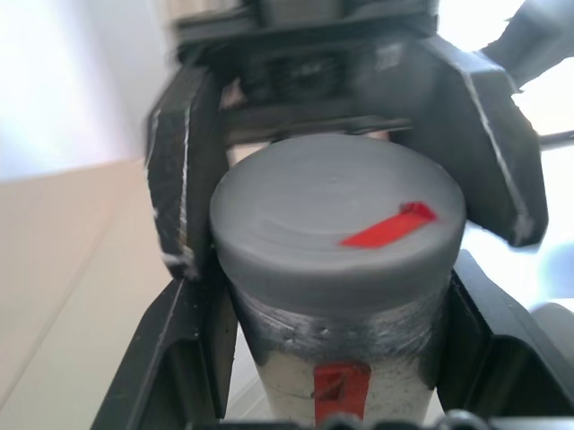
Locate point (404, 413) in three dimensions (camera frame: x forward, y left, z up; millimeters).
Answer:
(73, -24, -42)

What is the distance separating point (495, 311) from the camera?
61 mm

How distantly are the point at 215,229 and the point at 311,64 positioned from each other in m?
0.056

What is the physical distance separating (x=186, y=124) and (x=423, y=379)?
0.067 metres

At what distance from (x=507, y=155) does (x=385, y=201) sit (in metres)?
0.020

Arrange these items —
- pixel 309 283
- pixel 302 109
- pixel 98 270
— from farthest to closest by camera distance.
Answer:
pixel 98 270
pixel 302 109
pixel 309 283

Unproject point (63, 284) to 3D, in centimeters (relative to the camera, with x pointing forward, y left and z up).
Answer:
(38.4, 25.0, -7.7)

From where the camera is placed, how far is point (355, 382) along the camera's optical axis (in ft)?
0.208

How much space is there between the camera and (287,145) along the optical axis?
0.255 feet

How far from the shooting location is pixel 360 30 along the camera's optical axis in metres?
0.085

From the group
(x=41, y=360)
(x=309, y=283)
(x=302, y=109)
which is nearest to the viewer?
(x=309, y=283)

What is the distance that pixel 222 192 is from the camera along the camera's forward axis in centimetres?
6.9

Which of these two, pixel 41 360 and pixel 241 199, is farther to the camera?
pixel 41 360

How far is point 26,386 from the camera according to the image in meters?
0.279

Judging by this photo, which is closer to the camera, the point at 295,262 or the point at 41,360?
the point at 295,262

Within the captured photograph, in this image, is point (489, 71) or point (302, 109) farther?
point (302, 109)

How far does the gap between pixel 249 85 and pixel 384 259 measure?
6.9 centimetres

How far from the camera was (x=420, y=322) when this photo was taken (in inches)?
2.40

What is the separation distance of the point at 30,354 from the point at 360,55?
369mm

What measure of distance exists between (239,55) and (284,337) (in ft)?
0.234

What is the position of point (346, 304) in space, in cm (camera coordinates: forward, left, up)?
(5.4, -0.9, -1.4)

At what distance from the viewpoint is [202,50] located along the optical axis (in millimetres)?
88

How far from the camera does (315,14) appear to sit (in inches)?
3.32
